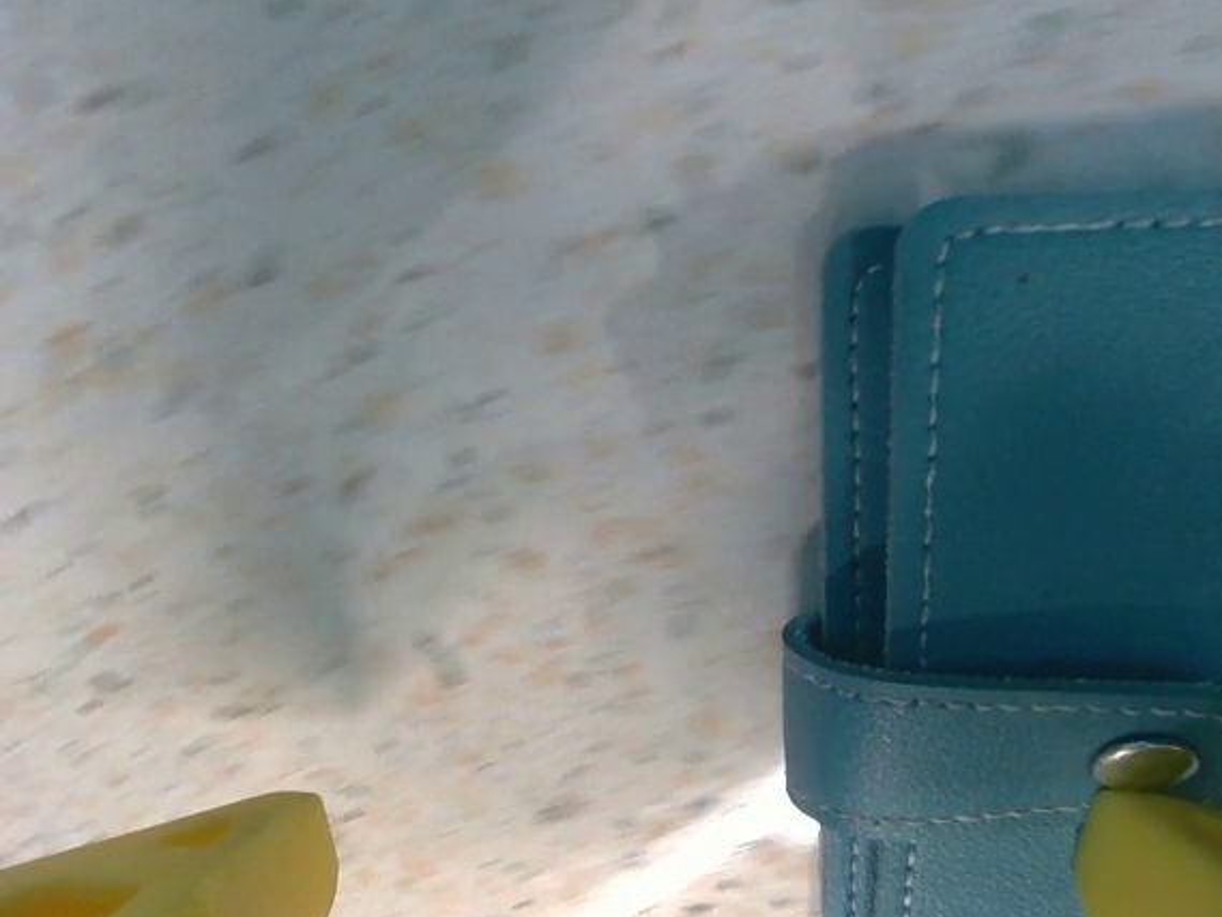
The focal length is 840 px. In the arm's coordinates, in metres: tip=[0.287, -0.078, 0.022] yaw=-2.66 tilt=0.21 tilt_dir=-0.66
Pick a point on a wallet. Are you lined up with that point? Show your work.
Wallet: pixel (1074, 492)
Going straight down, the gripper lands at: (711, 767)
Error right in the image ≈ 0.036 m
Error up in the image ≈ 0.039 m
Image right, in the arm's axes = (cos(yaw), sin(yaw)) = (cos(-2.66), sin(-2.66)) = (-0.886, -0.463)
Image up, in the arm's axes = (-sin(yaw), cos(yaw)) = (0.463, -0.886)
Move = error right × image right + error up × image up = 0.036 × (-0.886, -0.463) + 0.039 × (0.463, -0.886) = (-0.014, -0.051) m
New position = tip + move = (0.287, -0.078) + (-0.014, -0.051) = (0.273, -0.129) m
Length of the move = √((-0.014)² + (-0.051)²) = 0.053 m
Lined up (within 0.02 m)? 0.053 ≥ 0.02, so no
